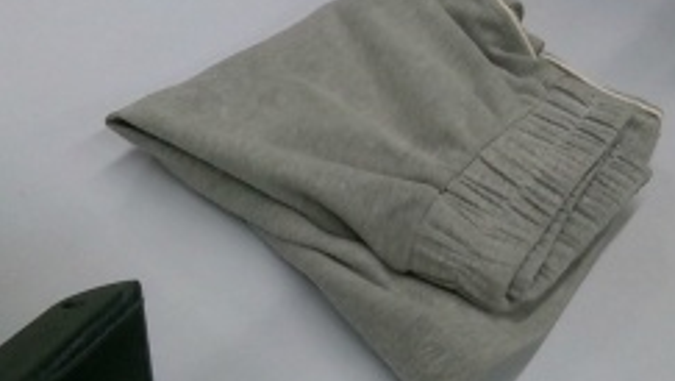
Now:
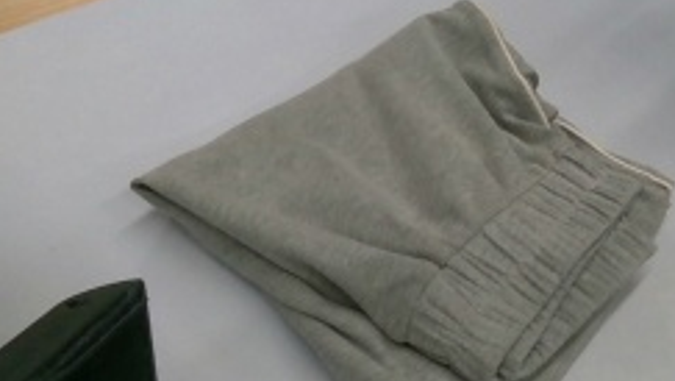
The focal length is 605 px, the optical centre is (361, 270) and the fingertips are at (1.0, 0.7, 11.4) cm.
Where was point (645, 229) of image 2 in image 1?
[639, 155]
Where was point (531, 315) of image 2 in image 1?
[536, 237]
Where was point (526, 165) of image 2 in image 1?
[517, 95]
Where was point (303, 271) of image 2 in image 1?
[297, 201]
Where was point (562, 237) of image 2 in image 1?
[561, 160]
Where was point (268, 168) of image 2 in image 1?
[251, 104]
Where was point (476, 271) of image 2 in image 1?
[477, 195]
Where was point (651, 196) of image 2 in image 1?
[642, 124]
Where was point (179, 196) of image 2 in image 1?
[159, 128]
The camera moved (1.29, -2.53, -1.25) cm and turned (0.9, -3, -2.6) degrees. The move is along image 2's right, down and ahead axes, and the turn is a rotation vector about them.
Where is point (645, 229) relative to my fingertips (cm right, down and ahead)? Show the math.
In image 1: (639, 155)
Lens distortion: small
Without the rotation = (639, 155) rotated by (-0.9, 3, 2.6) degrees = (682, 176)
Disparity in y = 176 - 229 = -53 px
Pixels from centre = 176 - 270 = -94 px
Depth = (focal length * move down - pixels from centre * move ahead) / disparity = (605 * (-2.53) - (-94) * (-1.25)) / (-53) = (-1530.65 - 117.5) / (-53) = -1648.15 / (-53) = 31.1 cm
Right of the camera = (x - centre x) * depth / focal length = (645 - 361) * 31.1 / 605 = 14.6 cm
Down from the camera = (y - centre y) * depth / focal length = (229 - 270) * 31.1 / 605 = -2.1 cm
From the fingertips = (right, down, depth) - fingertips = (14.6, -2.1, 31.1) - (1.0, 0.7, 11.4) = (13.6, -2.8, 19.7) cm
Would closing now pinch that exact spot? no
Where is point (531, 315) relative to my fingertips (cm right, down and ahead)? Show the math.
In image 1: (536, 237)
Lens distortion: small
Without the rotation = (536, 237) rotated by (-0.9, 3, 2.6) degrees = (572, 255)
Disparity in y = 255 - 315 = -60 px
Pixels from centre = 255 - 270 = -15 px
Depth = (focal length * move down - pixels from centre * move ahead) / disparity = (605 * (-2.53) - (-15) * (-1.25)) / (-60) = (-1530.65 - 18.75) / (-60) = -1549.4 / (-60) = 25.8 cm
Right of the camera = (x - centre x) * depth / focal length = (531 - 361) * 25.8 / 605 = 7.2 cm
Down from the camera = (y - centre y) * depth / focal length = (315 - 270) * 25.8 / 605 = 1.9 cm
From the fingertips = (right, down, depth) - fingertips = (7.2, 1.9, 25.8) - (1.0, 0.7, 11.4) = (6.2, 1.2, 14.4) cm
Would closing now pinch that exact spot? no
